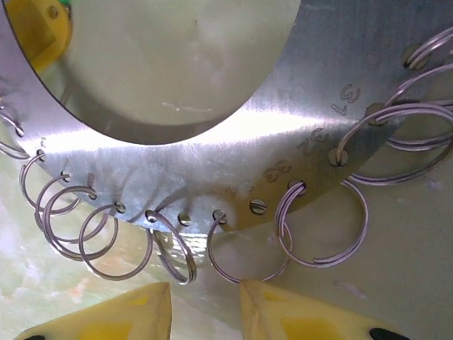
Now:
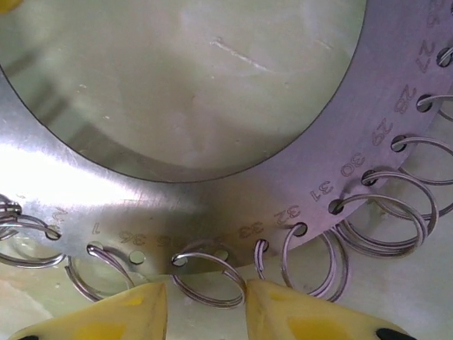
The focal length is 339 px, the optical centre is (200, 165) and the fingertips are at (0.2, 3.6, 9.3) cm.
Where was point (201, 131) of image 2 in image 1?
[215, 48]
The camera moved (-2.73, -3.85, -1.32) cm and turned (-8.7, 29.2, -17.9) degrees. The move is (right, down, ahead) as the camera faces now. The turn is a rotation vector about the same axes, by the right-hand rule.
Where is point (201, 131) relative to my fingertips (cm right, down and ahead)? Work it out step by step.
Match in image 1: (215, 48)
Lens distortion: small
Corrected for the turn = (215, 48) rotated by (8.7, -29.2, 17.9) degrees = (80, -45)
Disparity in y = -45 - 131 = -176 px
Pixels from centre = -45 - 165 = -210 px
Depth = (focal length × move down - pixels from centre × move ahead) / disparity = (339 × (-3.85) - (-210) × (-1.32)) / (-176) = (-1305.15 - 277.2) / (-176) = -1582.35 / (-176) = 9.0 cm
Right of the camera = (x - centre x) × depth / focal length = (201 - 200) × 9.0 / 339 = 0.0 cm
Down from the camera = (y - centre y) × depth / focal length = (131 - 165) × 9.0 / 339 = -0.9 cm
Offset = (right, down, depth) - fingertips = (0.0, -0.9, 9.0) - (0.2, 3.6, 9.3) = (-0.2, -4.5, -0.3) cm
Would closing now pinch that exact spot? no
